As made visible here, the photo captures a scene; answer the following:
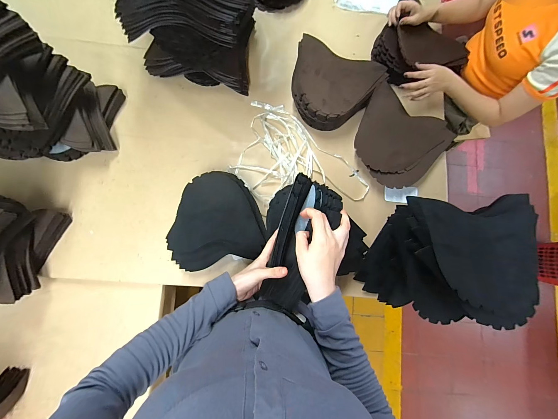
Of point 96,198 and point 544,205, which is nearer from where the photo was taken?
point 96,198

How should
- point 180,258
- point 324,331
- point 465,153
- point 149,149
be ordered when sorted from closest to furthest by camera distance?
1. point 324,331
2. point 180,258
3. point 149,149
4. point 465,153

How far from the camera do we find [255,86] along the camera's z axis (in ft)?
2.519

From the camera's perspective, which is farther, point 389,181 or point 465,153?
point 465,153

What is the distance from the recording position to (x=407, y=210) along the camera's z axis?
0.510m

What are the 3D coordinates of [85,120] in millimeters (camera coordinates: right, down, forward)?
(-505, -232, 623)

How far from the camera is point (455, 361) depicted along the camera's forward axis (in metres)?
1.394

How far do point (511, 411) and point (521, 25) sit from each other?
6.243 ft

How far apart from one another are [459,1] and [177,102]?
0.905 metres

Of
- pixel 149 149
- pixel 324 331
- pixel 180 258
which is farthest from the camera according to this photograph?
pixel 149 149

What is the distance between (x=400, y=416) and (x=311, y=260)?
154.5cm

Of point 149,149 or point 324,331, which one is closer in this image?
point 324,331

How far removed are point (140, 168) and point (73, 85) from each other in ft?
0.784

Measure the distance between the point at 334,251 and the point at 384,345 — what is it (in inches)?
52.56

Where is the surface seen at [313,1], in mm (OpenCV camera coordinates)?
(115, -698, 801)

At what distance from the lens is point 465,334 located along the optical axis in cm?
140.5

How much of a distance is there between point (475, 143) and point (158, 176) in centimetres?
184.1

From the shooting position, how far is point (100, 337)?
0.657m

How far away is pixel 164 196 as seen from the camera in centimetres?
71.3

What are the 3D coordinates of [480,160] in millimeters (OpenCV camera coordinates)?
(1301, -318, 1544)

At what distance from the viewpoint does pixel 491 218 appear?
1.550 feet

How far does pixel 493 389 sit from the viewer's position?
1365 millimetres

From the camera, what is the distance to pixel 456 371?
138.6 centimetres
